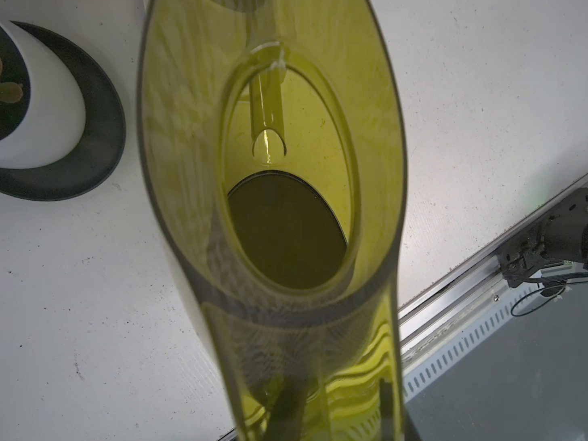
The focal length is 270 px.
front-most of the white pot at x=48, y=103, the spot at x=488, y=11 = The white pot at x=48, y=103.
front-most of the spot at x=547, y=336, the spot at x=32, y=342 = The spot at x=32, y=342.
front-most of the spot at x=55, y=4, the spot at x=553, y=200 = The spot at x=55, y=4.
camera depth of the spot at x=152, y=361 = 309mm.
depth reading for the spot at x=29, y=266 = 286mm.
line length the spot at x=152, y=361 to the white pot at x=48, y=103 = 243mm.
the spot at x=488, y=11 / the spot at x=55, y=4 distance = 487mm.
